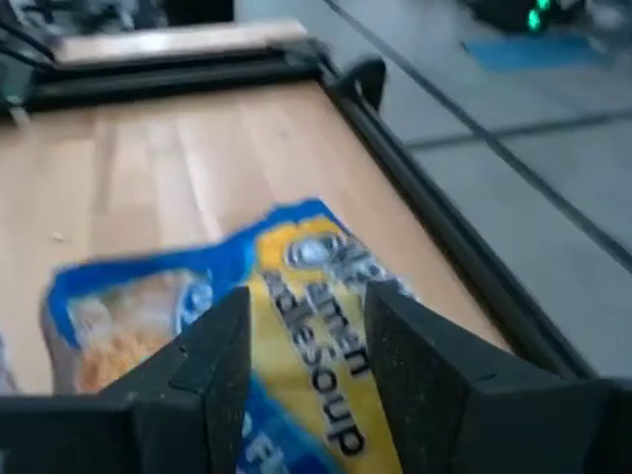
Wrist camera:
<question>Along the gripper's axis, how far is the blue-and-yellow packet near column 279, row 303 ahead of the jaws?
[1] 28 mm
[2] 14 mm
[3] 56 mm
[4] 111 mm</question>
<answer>1</answer>
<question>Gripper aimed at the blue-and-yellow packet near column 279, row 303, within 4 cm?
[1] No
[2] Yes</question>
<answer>2</answer>
